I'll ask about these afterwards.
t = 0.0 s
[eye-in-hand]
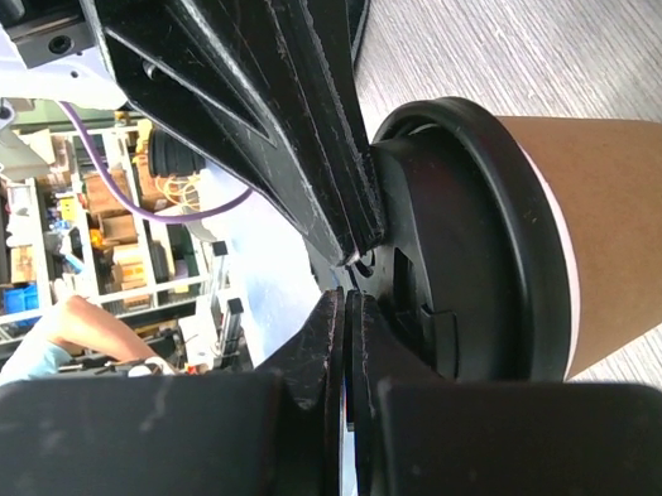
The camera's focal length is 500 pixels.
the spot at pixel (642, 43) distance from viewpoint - 0.157 metres
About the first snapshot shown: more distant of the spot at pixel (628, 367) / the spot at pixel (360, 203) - the spot at pixel (628, 367)
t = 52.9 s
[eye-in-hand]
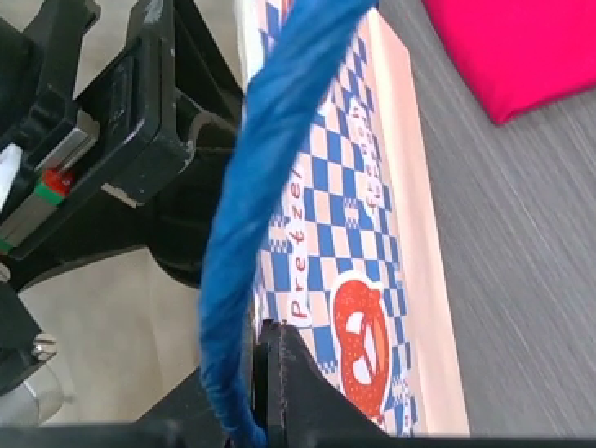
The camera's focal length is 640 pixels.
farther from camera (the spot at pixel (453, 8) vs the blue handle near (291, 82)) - the spot at pixel (453, 8)
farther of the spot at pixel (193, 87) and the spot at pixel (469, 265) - the spot at pixel (469, 265)
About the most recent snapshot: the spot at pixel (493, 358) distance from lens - 0.450 metres
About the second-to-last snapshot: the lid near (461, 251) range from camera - 0.098 metres
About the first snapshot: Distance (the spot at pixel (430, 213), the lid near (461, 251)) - 0.010 metres
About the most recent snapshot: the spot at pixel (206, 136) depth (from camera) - 0.217 metres
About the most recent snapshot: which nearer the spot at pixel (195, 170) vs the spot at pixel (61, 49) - the spot at pixel (61, 49)
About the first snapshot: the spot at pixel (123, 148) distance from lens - 3.935 metres
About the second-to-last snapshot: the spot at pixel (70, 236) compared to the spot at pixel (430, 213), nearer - the spot at pixel (430, 213)
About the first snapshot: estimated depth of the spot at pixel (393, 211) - 0.115 metres
